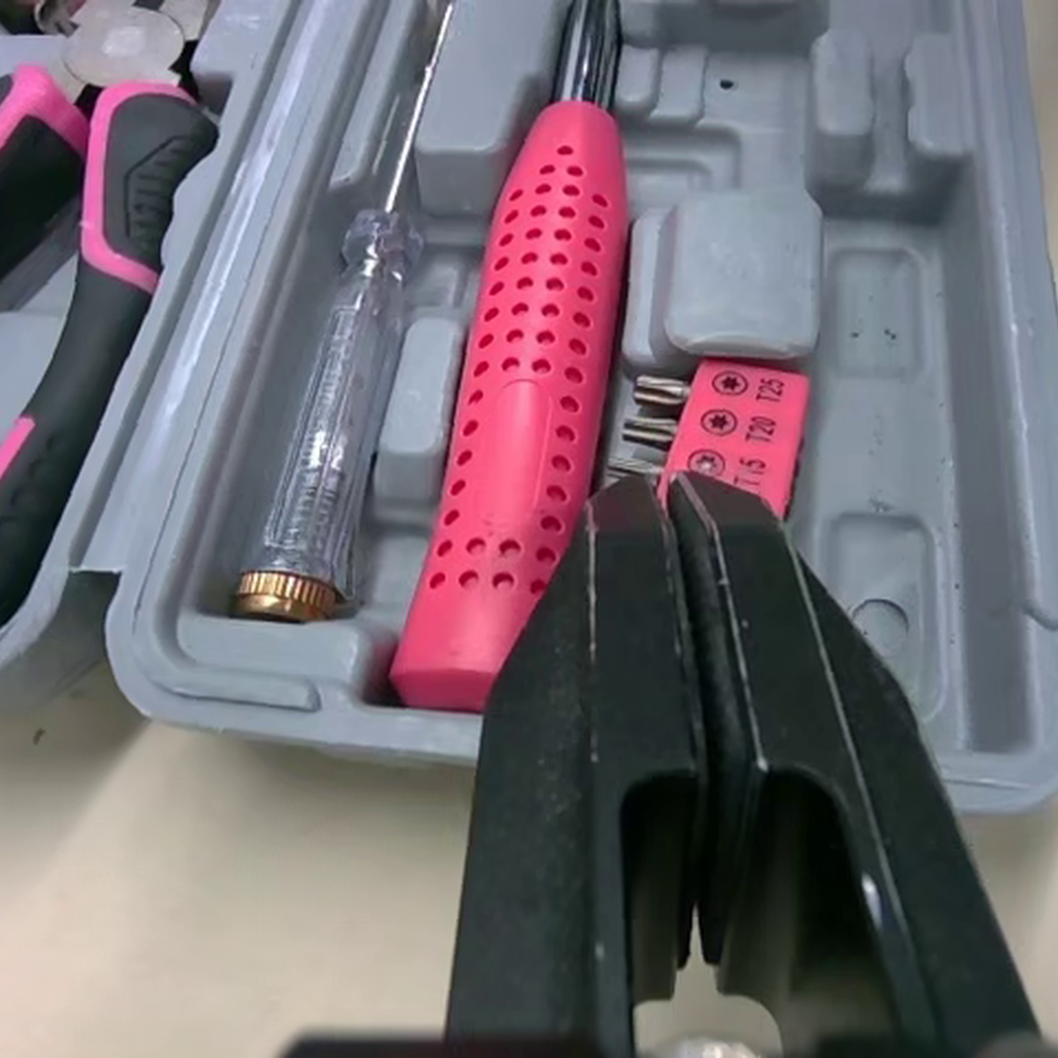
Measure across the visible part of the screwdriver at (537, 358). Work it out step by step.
Real size: about 2.1 cm
Endpoints: (467, 342), (607, 374)
Apparent size = sqrt((607 - 467)^2 + (374 - 342)^2) = 144 px
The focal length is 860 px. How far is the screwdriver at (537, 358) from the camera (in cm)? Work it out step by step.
Distance = focal length * real size / apparent size = 860 * 2.1 / 144 = 12.5 cm
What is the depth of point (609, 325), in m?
0.130
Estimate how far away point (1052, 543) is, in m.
0.103
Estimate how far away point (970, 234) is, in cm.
12.9
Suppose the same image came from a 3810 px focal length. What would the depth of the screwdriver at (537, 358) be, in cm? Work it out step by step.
Distance = focal length * real size / apparent size = 3810 * 2.1 / 144 = 55.6 cm
